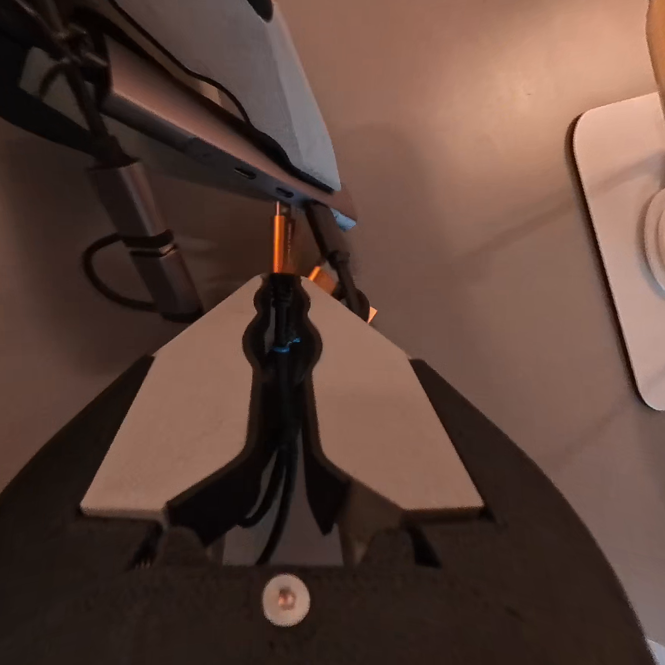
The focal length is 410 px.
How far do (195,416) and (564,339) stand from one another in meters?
0.284

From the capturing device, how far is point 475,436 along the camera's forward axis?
0.081 meters

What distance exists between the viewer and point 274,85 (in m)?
0.114

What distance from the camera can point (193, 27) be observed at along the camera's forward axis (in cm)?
9.9

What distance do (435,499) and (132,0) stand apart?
12.8 centimetres

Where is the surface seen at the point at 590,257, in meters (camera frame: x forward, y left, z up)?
(0.311, -0.178, 0.054)

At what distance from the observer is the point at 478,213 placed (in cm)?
26.2

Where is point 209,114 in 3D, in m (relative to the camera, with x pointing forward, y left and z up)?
(0.114, 0.036, 0.064)

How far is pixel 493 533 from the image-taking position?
0.066 m

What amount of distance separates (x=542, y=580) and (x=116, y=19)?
158 millimetres

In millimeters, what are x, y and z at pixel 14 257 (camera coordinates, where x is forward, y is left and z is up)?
(146, 125, 30)

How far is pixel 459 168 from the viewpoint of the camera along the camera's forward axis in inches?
10.05

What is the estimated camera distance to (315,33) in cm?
21.0

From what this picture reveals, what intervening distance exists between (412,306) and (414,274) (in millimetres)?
18

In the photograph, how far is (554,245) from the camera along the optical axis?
0.962ft

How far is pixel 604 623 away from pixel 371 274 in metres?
0.182

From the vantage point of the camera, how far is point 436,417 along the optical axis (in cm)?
8.4
